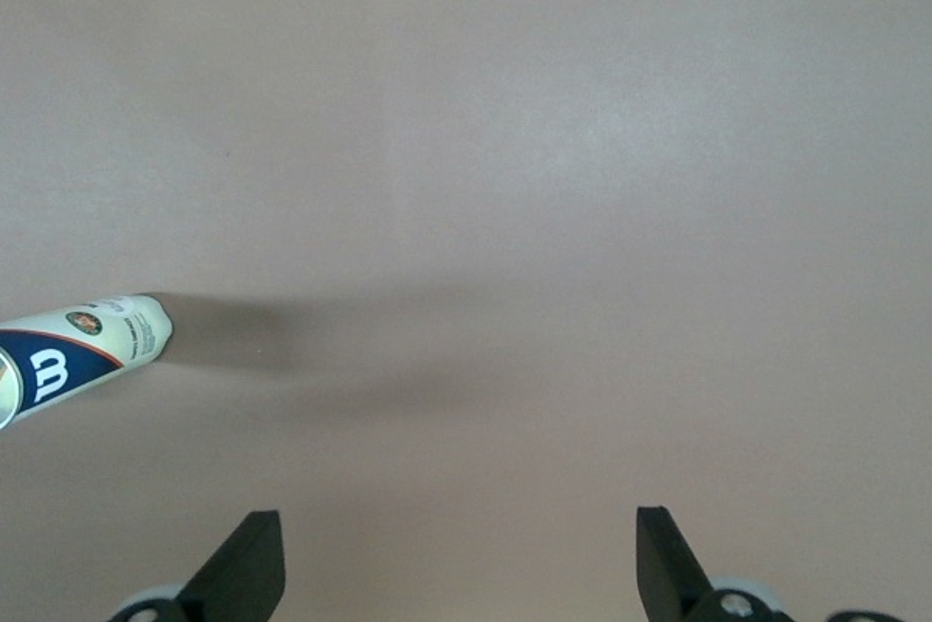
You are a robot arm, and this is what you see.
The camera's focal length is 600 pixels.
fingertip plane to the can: 11.6 inches.
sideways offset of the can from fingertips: 12.9 inches left.
